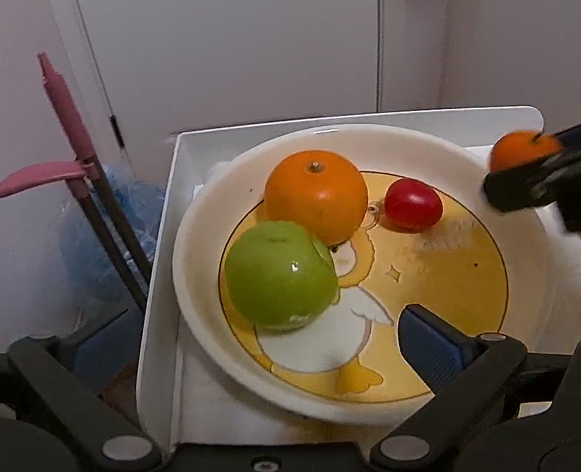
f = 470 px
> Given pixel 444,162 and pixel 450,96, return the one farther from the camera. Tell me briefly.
Pixel 450,96 is further away.
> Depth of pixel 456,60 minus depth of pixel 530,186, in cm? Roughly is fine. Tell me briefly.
I'd say 98 centimeters.
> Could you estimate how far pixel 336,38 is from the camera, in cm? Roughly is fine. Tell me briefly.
I'd estimate 115 centimeters.
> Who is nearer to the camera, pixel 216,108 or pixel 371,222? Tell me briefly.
Pixel 371,222, by the look of it.
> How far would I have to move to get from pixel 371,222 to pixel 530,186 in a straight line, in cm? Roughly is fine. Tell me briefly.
Best guess: 14 centimeters.
